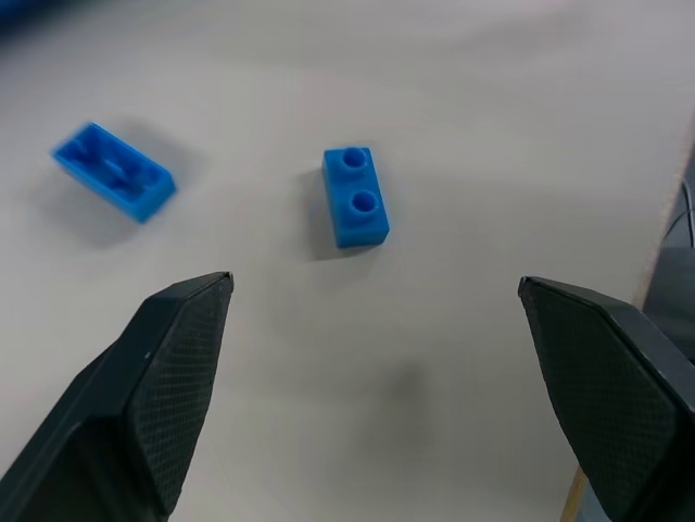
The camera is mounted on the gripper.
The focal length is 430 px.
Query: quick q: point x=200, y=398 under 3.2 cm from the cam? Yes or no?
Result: no
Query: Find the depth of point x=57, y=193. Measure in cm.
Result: Seen from the camera, point x=57, y=193 lies at a depth of 12.9 cm.
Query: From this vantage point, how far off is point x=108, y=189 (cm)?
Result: Measured from the camera, point x=108, y=189 is 12.5 cm away.
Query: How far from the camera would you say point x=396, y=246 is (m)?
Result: Relative to the camera, point x=396, y=246 sits at a depth of 0.133 m.
